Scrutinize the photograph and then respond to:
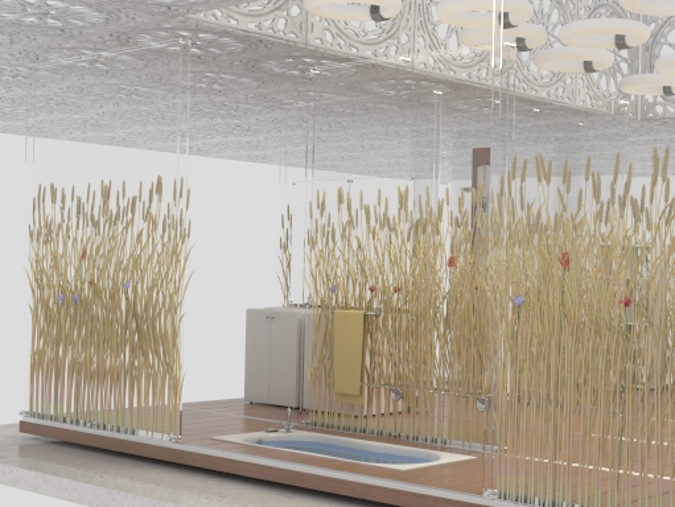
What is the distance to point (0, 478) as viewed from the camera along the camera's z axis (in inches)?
303

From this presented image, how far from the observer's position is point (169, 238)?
25.0 feet

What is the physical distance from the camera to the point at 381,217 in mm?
8046

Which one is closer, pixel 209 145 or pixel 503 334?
pixel 503 334

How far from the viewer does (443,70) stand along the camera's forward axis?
770cm

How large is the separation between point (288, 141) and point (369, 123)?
8.11 feet

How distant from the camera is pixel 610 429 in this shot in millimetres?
5332

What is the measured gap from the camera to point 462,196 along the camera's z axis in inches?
297

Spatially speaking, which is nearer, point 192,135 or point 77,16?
point 77,16

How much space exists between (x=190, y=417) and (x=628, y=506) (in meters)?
4.38

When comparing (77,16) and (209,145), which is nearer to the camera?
(77,16)

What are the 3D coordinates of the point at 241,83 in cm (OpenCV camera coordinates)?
(-86, -152, 1056)

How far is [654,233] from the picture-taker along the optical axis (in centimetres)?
521

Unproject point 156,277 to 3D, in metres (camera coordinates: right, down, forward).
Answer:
(-1.18, 0.16, 7.72)

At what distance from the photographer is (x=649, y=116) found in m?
5.24

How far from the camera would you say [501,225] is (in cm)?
580

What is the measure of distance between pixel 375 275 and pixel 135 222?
5.43ft

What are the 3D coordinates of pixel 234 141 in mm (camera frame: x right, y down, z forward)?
(-1331, -1447, 15319)

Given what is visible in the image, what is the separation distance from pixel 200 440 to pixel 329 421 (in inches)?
40.6

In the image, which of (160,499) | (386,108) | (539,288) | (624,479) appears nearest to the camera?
(624,479)

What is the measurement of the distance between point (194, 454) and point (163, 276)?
3.83 feet

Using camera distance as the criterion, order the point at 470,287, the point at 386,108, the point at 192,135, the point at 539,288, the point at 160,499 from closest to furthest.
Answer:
the point at 539,288
the point at 160,499
the point at 470,287
the point at 386,108
the point at 192,135

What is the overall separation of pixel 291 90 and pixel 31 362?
11.9ft
